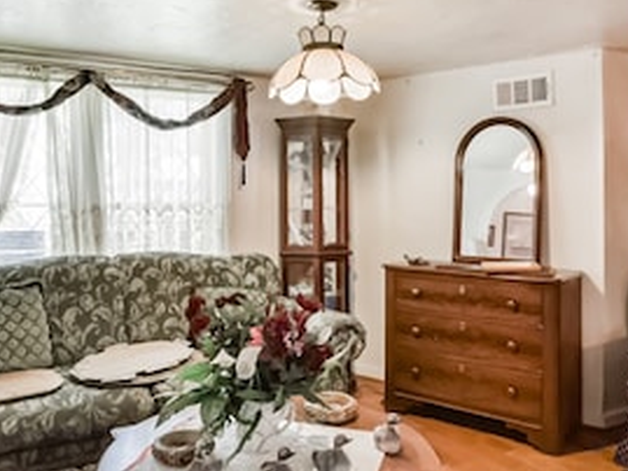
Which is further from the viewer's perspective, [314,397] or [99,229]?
[99,229]

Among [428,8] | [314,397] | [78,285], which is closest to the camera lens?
[314,397]

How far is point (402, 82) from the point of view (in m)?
4.46

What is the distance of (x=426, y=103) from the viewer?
4.33 m

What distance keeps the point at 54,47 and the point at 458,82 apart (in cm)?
268

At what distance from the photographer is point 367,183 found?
470 cm

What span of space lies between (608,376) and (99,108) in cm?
348

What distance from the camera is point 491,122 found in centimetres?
396

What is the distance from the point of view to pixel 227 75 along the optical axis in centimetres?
406

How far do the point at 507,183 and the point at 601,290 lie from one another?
85cm

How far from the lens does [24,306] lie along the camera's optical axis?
298 cm

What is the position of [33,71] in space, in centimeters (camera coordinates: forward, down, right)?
(336, -99, -168)

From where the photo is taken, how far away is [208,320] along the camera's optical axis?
1.88 meters

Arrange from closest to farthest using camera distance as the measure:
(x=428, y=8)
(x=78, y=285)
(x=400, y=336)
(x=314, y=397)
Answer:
1. (x=314, y=397)
2. (x=428, y=8)
3. (x=78, y=285)
4. (x=400, y=336)

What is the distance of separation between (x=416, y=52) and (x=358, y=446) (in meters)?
2.48

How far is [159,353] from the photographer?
3.12 m

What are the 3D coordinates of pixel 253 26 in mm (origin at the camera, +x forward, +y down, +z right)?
(2963, -1094, -324)

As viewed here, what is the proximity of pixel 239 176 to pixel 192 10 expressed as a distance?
166cm

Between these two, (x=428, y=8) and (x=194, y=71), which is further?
(x=194, y=71)

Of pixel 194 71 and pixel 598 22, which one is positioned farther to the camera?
pixel 194 71

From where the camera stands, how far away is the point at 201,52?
351 cm

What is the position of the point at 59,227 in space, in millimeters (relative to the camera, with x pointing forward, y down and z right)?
(3515, -65, -1555)

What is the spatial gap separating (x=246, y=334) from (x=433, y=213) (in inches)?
108
